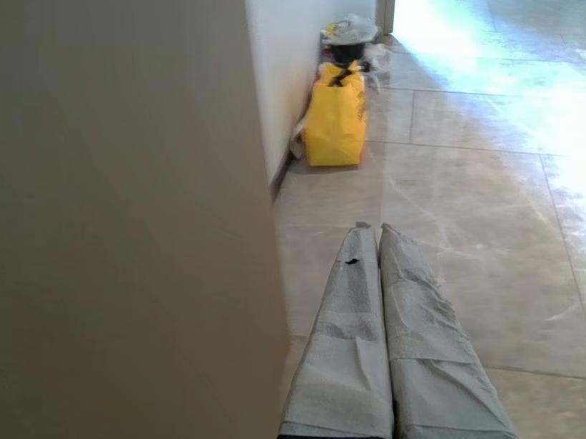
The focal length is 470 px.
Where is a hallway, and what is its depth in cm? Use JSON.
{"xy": [577, 168], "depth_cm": 141.8}
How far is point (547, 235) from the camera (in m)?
1.196
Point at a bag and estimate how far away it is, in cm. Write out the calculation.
Position in the image: (336, 113)
Endpoints: (335, 66), (335, 165)
Apparent size = 165 - 66 = 99 px
Physical size ~ 29.5 cm
Distance = focal length * physical size / apparent size = 470 * 29.5 / 99 = 140.1 cm
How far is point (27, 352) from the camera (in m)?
0.182
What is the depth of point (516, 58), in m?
2.034
